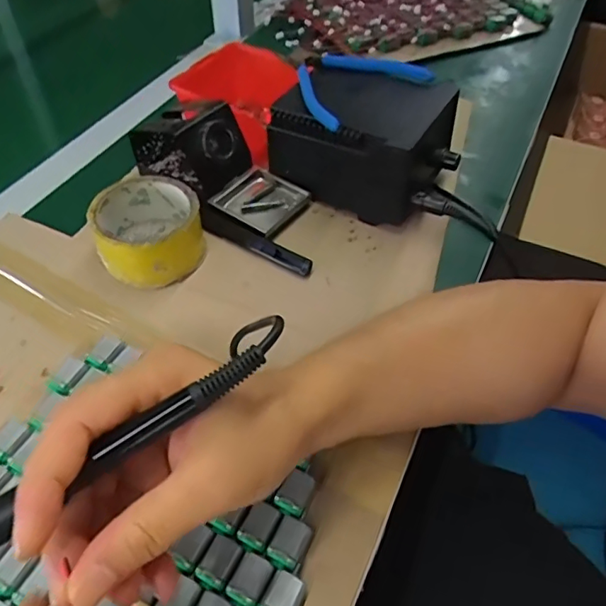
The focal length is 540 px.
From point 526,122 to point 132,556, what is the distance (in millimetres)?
621

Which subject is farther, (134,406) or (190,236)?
(190,236)

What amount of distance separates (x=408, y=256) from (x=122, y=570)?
0.352 meters

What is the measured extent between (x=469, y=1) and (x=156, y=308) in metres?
0.596

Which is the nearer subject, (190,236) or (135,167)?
(190,236)

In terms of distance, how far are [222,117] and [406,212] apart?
0.604ft

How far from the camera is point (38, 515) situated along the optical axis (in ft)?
0.613

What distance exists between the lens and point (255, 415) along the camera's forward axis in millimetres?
239

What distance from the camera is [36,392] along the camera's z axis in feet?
1.237

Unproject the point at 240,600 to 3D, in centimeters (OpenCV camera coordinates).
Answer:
(-3.3, 15.8, 28.5)

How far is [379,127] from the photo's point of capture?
1.571ft

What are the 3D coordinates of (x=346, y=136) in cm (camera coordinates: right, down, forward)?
(3.6, -13.6, 44.1)

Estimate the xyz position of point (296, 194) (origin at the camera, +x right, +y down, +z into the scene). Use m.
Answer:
(-0.006, -0.102, 0.507)

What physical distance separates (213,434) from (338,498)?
5.42 inches

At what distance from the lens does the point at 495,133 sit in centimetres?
64.0

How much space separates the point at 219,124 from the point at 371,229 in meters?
0.164

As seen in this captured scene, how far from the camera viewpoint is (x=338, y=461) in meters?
0.344

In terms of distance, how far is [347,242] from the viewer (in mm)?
489

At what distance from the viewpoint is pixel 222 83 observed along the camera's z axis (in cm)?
58.8

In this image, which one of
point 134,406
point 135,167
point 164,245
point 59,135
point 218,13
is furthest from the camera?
point 59,135

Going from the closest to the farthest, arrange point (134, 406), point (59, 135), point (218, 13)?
1. point (134, 406)
2. point (218, 13)
3. point (59, 135)

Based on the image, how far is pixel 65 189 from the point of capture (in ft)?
1.750

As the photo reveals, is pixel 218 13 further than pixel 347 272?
Yes
